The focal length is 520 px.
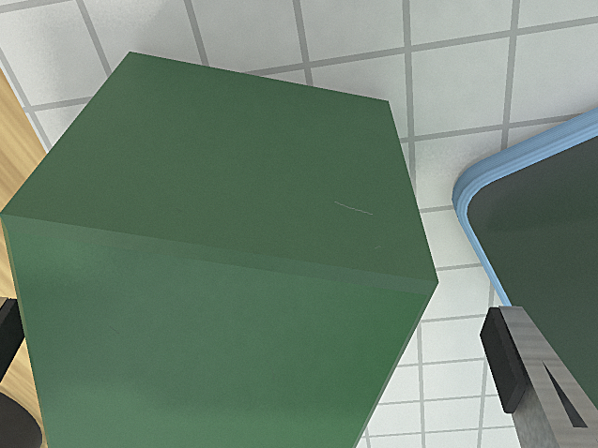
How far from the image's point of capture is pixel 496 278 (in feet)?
0.433

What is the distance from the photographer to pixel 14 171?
0.125 metres

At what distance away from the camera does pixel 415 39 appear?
10.3 cm

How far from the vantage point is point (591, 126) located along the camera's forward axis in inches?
4.20

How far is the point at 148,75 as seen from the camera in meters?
0.097

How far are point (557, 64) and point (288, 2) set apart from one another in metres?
0.056

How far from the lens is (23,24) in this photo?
0.103 meters

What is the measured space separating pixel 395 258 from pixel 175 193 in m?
0.031

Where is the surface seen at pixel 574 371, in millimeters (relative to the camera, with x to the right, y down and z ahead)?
(82, 44, 154)

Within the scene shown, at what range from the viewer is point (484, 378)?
17.1 cm

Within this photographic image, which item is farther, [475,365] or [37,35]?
[475,365]

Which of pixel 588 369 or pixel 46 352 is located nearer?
pixel 46 352

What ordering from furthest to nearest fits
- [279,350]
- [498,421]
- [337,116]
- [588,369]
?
1. [498,421]
2. [588,369]
3. [337,116]
4. [279,350]

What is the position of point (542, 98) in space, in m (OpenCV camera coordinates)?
(0.052, -0.027, 0.110)

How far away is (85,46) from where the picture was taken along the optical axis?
105 mm

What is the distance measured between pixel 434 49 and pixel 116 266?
2.99 inches

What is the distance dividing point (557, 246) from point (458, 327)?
0.140 ft
